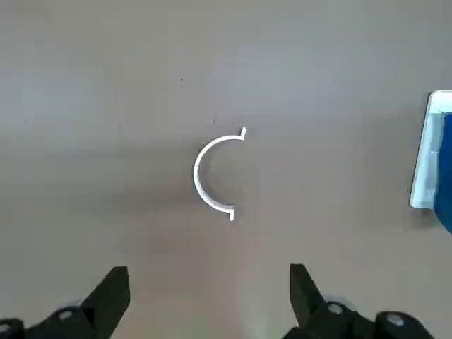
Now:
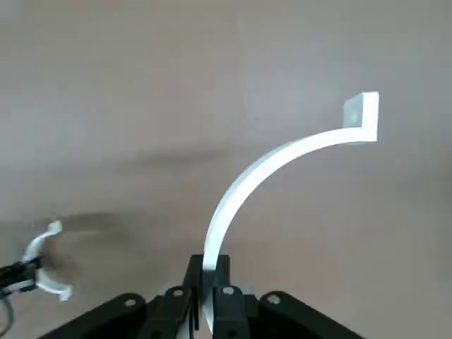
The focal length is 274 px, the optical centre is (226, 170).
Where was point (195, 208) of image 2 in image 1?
[122, 160]
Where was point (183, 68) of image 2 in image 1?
[111, 30]
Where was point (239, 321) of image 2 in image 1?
on the gripper
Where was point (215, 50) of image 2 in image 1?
[139, 15]
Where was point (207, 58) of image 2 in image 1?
[133, 22]
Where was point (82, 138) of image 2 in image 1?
[21, 91]
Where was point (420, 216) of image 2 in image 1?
[322, 178]
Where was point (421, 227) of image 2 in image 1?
[323, 188]
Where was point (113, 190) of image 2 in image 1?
[49, 139]
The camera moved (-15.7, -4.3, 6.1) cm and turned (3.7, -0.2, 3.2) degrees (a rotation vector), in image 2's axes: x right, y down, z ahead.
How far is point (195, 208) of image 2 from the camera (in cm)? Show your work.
Match in image 1: (122, 160)
Lens distortion: small
Corrected for the turn = (122, 160) rotated by (-3.7, 0.2, -3.2) degrees = (123, 183)
Disparity in x = 123 - 195 = -72 px
Pixels from centre = 123 - 226 = -103 px
Depth = (focal length * move right - pixels from centre * move ahead) / disparity = (274 * (-15.7) - (-103) * 6.1) / (-72) = (-4301.8 - (-628.3)) / (-72) = -3673.5 / (-72) = 51.0 cm
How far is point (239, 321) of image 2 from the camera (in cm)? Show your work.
Match in image 1: it moves with the camera, so can't triangulate
Estimated depth: about 8.3 cm
